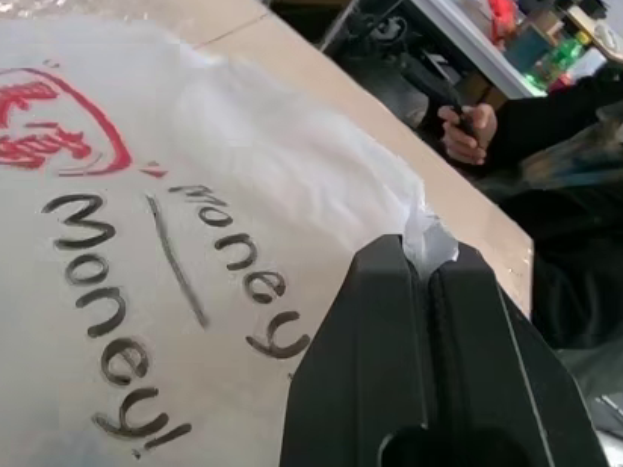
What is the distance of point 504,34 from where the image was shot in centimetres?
136.6

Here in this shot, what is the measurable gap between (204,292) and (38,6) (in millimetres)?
367

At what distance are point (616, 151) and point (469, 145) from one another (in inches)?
9.08

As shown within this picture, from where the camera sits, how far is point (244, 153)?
0.145m

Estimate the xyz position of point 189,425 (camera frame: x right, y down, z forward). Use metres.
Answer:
(-0.019, 0.031, 0.098)

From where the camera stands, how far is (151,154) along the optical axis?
144 mm

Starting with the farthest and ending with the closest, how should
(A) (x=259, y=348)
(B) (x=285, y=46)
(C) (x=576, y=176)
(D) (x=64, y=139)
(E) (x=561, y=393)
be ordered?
(C) (x=576, y=176) → (B) (x=285, y=46) → (D) (x=64, y=139) → (A) (x=259, y=348) → (E) (x=561, y=393)

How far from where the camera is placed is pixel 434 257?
8.9cm

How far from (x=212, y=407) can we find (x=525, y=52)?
141.1 centimetres

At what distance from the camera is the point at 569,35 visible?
133.9 cm

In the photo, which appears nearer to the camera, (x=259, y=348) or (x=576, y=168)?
(x=259, y=348)

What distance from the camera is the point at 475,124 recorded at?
89.4 centimetres

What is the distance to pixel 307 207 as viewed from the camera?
0.127 meters

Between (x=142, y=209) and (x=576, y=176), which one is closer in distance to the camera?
(x=142, y=209)

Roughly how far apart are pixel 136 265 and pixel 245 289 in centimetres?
2.1

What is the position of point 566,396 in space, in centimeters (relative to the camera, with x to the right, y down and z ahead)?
(2.8, 1.8, 6.4)

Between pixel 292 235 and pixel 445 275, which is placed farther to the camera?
pixel 292 235

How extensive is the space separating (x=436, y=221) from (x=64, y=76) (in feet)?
0.430

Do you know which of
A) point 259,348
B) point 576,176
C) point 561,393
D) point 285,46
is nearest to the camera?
point 561,393

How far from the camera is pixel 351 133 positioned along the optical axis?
0.514 feet

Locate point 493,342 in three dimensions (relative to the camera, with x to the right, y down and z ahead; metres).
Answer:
(0.021, 0.013, 0.068)

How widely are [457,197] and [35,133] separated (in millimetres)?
576

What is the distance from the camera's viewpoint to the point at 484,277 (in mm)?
80
